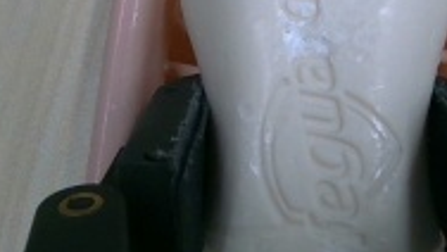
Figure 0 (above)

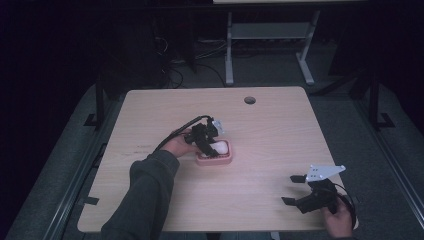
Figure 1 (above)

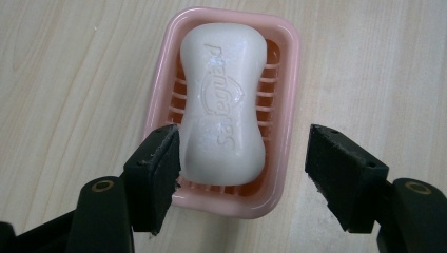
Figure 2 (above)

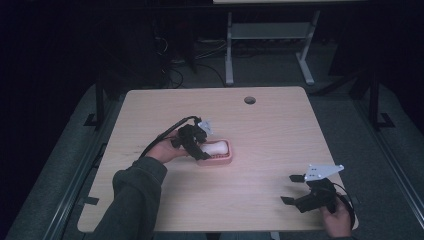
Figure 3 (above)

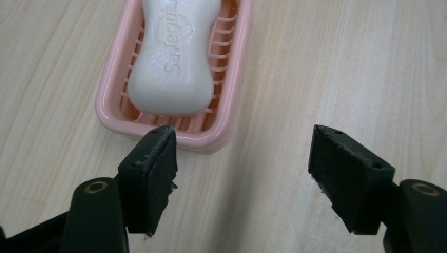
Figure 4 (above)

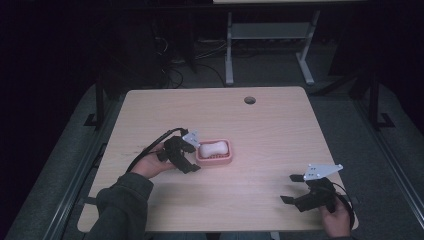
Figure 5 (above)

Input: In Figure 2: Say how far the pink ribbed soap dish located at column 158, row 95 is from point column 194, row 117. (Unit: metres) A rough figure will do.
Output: 0.03 m
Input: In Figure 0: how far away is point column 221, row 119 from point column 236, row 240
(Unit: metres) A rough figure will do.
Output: 0.02 m
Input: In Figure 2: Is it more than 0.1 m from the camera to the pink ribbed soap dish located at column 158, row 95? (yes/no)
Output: yes
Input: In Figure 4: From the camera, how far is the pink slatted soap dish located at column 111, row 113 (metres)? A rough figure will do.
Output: 0.14 m
